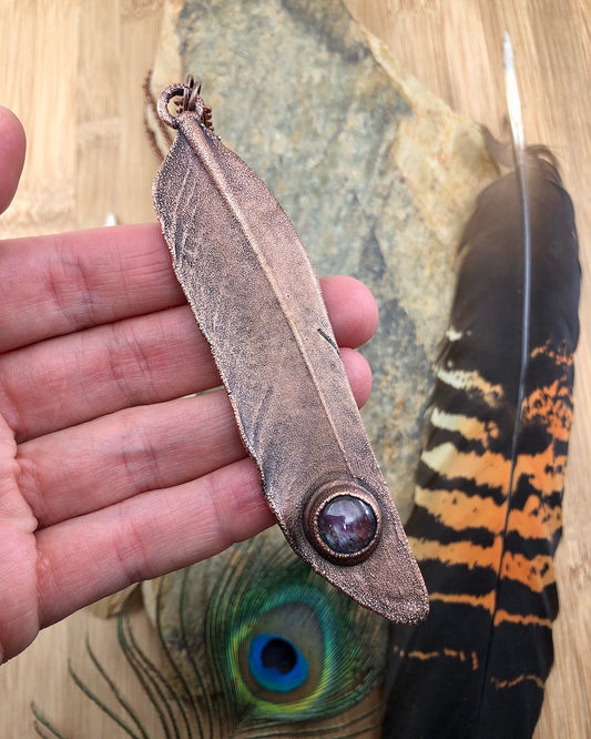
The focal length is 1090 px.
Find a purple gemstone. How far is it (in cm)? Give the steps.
Pixel: (347, 524)
Endpoints: (324, 506), (370, 543)
Size in pixels = sqrt((370 - 324)**2 + (543 - 506)**2) = 59 px
True size ~ 1.2 cm
Depth = focal length * true size / size in pixels = 1090 * 1.2 / 59 = 22.2 cm
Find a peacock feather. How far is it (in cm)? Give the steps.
Pixel: (247, 654)
Endpoints: (34, 710), (384, 640)
Size in pixels = sqrt((384 - 34)**2 + (710 - 640)**2) = 357 px
True size ~ 8.1 cm
Depth = focal length * true size / size in pixels = 1090 * 8.1 / 357 = 24.7 cm
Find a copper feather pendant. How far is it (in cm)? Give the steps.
Pixel: (282, 364)
Endpoints: (166, 89), (397, 621)
Size in pixels = sqrt((397 - 166)**2 + (621 - 89)**2) = 580 px
True size ~ 12.3 cm
Depth = focal length * true size / size in pixels = 1090 * 12.3 / 580 = 23.1 cm
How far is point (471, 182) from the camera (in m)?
0.28
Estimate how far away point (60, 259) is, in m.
0.24
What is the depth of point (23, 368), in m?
0.24
